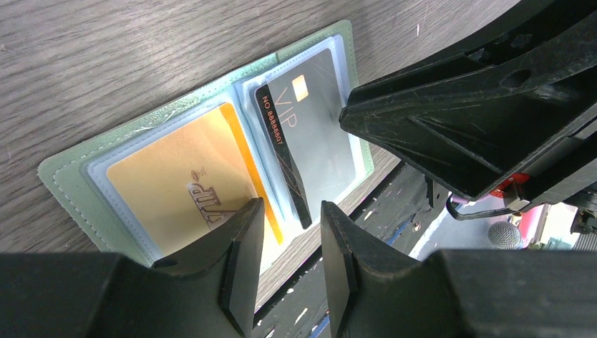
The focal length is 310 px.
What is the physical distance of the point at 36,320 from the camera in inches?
1.17

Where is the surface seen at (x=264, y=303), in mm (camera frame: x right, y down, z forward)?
(-21, 83, 189)

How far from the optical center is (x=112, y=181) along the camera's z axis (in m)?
0.112

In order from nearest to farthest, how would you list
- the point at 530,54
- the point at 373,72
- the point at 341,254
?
1. the point at 341,254
2. the point at 530,54
3. the point at 373,72

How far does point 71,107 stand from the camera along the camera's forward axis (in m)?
0.098

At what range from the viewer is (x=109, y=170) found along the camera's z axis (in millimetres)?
110

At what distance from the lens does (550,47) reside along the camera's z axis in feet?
0.363

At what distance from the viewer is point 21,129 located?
91 millimetres

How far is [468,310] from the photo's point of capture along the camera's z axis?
0.031 m

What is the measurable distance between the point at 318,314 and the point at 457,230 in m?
0.288

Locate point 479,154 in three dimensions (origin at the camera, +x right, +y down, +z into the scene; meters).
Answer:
(0.083, -0.007, 0.142)

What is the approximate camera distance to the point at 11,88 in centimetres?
8.8

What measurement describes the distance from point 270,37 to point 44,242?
0.394 ft

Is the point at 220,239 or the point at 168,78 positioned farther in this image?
the point at 168,78

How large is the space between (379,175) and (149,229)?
17.7 cm

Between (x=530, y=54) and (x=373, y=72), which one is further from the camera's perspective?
(x=373, y=72)

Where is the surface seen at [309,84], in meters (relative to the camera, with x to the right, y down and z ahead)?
(0.006, -0.044, 0.162)

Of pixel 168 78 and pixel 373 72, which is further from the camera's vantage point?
pixel 373 72

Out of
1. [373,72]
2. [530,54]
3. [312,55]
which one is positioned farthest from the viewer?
[373,72]

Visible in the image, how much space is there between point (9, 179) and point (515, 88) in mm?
173

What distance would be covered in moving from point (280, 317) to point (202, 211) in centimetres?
10.7

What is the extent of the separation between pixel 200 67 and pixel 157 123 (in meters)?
0.029

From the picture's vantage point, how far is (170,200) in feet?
0.419
